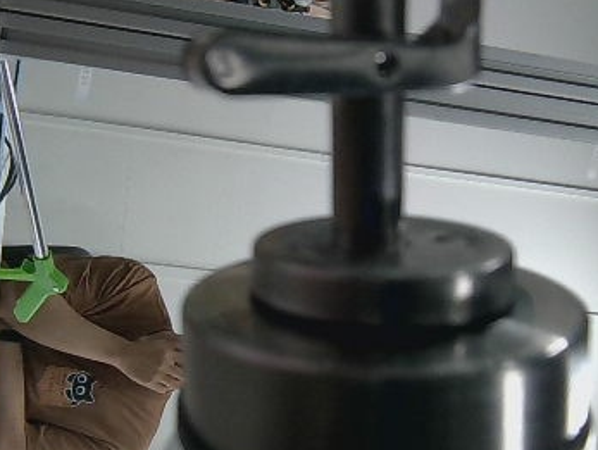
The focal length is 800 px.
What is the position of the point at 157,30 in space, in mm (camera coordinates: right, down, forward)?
(-101, -139, 569)

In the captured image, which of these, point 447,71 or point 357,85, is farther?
point 447,71

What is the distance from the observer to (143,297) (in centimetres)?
167.6

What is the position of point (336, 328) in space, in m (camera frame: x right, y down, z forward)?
(0.009, 0.025, 0.189)

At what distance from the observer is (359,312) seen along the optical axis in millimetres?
187

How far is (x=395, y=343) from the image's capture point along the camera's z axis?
18.6 centimetres

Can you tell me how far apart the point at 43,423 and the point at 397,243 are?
1.510m

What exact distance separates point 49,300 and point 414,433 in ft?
4.652

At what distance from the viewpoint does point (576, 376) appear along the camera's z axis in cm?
19.9

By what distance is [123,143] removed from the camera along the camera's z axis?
97.10 inches

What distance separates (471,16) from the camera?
0.744ft

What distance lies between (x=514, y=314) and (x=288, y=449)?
7.0cm

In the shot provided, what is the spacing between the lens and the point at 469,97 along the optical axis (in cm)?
60.9

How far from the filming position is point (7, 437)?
1.499 m

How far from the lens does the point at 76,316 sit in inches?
60.49

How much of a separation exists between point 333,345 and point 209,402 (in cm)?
3.7

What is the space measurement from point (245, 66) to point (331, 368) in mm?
69

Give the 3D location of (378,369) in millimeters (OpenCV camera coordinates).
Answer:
(18, 32, 177)
